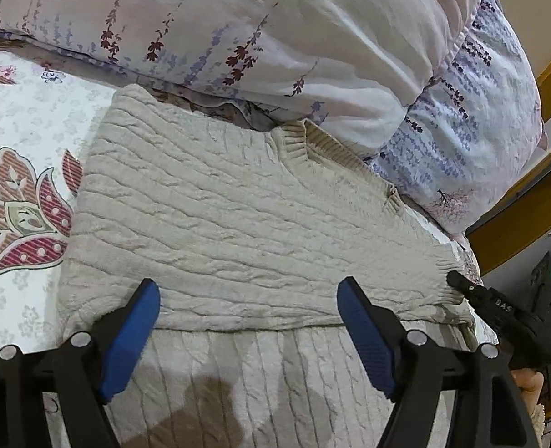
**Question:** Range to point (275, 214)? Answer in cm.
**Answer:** 20.4

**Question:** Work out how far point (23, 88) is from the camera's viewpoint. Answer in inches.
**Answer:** 4.7

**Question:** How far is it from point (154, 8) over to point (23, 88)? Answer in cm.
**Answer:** 11.3

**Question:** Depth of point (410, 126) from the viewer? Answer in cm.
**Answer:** 35.2

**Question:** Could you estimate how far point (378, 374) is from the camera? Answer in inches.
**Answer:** 3.0

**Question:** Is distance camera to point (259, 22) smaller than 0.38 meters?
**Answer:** yes

